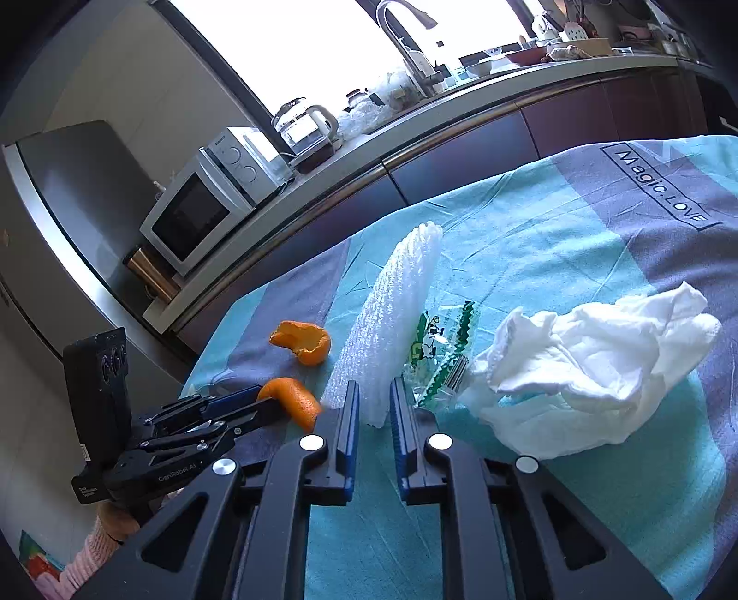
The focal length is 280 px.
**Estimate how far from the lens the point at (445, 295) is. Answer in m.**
around 0.197 metres

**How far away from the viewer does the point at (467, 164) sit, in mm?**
around 498 millimetres

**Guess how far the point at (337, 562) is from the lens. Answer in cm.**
around 10.5 centimetres

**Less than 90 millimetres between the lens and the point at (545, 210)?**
no

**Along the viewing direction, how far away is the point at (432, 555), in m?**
around 0.089 metres

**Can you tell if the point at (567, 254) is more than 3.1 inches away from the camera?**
yes

